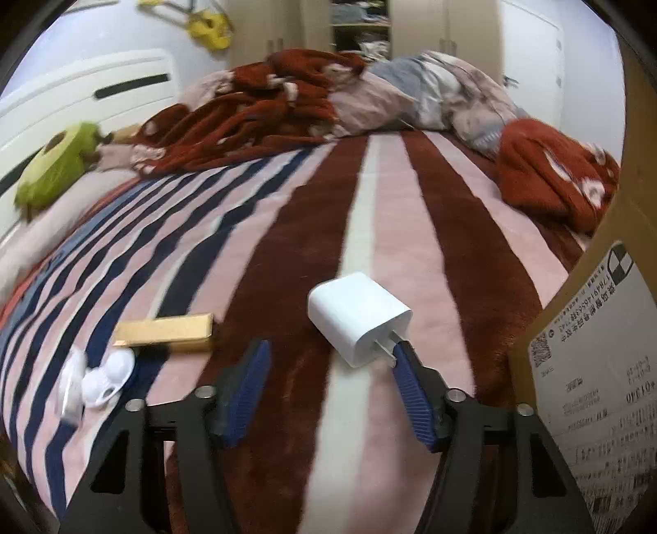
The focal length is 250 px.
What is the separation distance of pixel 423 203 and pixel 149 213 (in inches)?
15.80

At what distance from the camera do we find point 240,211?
0.885ft

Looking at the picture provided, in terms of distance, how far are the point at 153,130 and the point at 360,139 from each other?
562 mm

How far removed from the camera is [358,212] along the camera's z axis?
24.7 cm

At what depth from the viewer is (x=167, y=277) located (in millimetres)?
194

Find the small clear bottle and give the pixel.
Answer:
(71, 388)

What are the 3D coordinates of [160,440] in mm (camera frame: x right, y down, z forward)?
(-54, 52, 56)

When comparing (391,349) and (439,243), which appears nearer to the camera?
(391,349)

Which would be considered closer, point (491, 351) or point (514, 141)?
point (491, 351)

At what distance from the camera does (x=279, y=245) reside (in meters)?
0.21

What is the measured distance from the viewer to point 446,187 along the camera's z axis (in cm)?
29.4

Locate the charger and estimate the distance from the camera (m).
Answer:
(357, 321), 0.121 m

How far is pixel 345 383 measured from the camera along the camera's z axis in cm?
12.3

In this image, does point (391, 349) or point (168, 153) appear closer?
point (391, 349)

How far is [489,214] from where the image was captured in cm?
23.3

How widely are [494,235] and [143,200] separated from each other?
0.56 meters

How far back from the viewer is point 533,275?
0.518 ft

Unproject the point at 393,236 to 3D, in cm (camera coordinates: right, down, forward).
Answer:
(5.6, -3.7, 21.0)

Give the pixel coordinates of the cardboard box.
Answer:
(596, 329)

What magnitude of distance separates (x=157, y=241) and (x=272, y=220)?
0.15 metres
